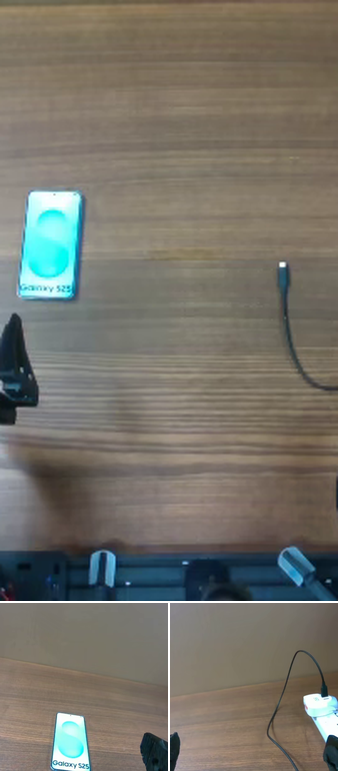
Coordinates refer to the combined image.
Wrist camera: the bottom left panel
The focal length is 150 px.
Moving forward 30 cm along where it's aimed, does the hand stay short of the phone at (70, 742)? nope
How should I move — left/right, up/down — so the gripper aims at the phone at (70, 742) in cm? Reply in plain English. Move the gripper 0.4 cm right and 15.9 cm down.
